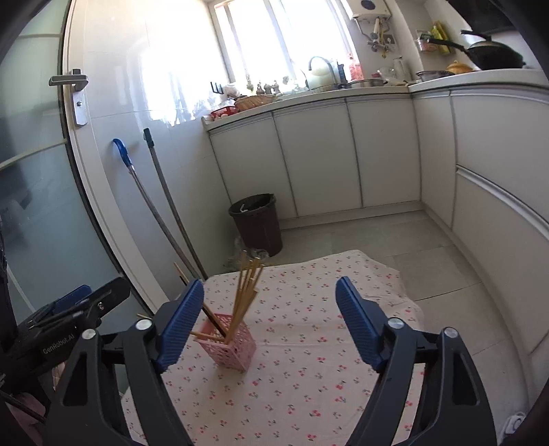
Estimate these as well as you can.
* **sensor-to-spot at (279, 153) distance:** 1132 millimeters
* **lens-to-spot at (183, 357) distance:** 388 millimeters
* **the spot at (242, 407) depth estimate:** 268 millimeters
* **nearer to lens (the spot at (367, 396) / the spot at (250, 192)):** the spot at (367, 396)
